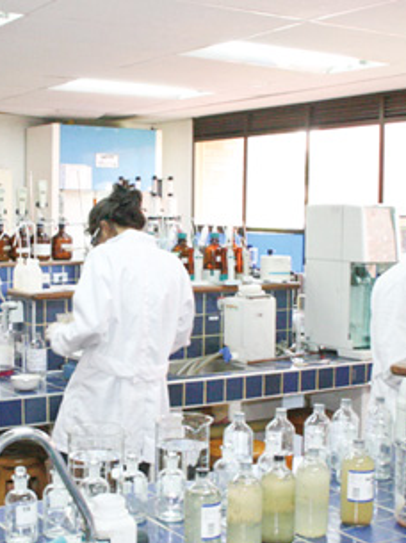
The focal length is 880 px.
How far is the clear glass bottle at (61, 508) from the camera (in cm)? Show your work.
Edge pixels: (53, 469), (58, 538)
Actual size ≈ 17.3 cm
Size in pixels = √((58 − 53)² + (538 − 469)²) = 69 px
Distance = focal length × actual size / size in pixels = 880 × 17.3 / 69 = 220.6 cm
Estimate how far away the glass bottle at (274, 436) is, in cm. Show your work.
Edge pixels: (276, 408), (270, 468)
Actual size ≈ 15.0 cm
Size in pixels = √((276 − 270)² + (468 − 408)²) = 60 px
Distance = focal length × actual size / size in pixels = 880 × 15.0 / 60 = 220.0 cm
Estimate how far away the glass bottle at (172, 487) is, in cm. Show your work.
Edge pixels: (172, 451), (168, 523)
Actual size ≈ 19.4 cm
Size in pixels = √((172 − 168)² + (523 − 451)²) = 72 px
Distance = focal length × actual size / size in pixels = 880 × 19.4 / 72 = 237.1 cm
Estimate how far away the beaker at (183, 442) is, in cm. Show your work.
Edge pixels: (186, 411), (186, 479)
Actual size ≈ 19.4 cm
Size in pixels = 479 − 411 = 68 px
Distance = focal length × actual size / size in pixels = 880 × 19.4 / 68 = 251.1 cm
